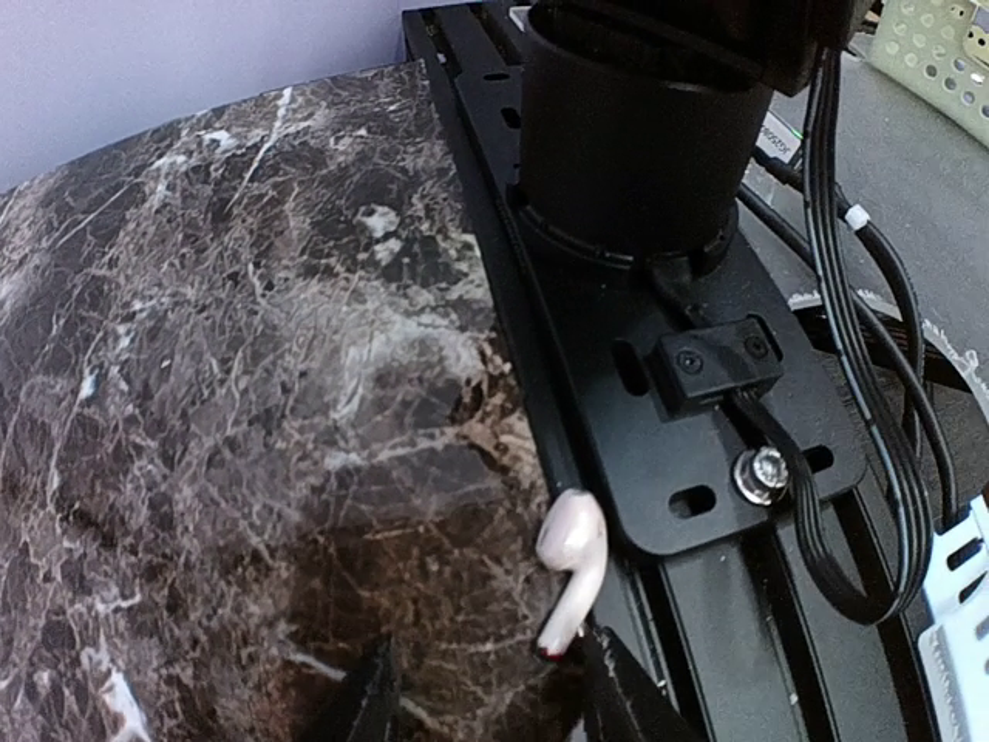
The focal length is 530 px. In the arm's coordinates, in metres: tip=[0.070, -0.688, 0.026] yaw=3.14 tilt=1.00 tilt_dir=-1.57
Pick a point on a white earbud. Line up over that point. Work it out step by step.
White earbud: at (572, 544)
Spot straight below the gripper: (494, 655)
Error right in the image ≈ 0.016 m
Error up in the image ≈ 0.022 m
Image right, in the arm's axes = (cos(yaw), sin(yaw)) = (cos(3.14), sin(3.14)) = (-1.000, 0.002)
Image up, in the arm's axes = (-sin(yaw), cos(yaw)) = (-0.002, -1.000)
Move = error right × image right + error up × image up = 0.016 × (-1.000, 0.002) + 0.022 × (-0.002, -1.000) = (-0.016, -0.022) m
New position = tip + move = (0.070, -0.688) + (-0.016, -0.022) = (0.054, -0.710) m
Length of the move = √((-0.016)² + (-0.022)²) = 0.027 m
Lined up before moving (within 0.02 m)? 0.027 ≥ 0.02, so no
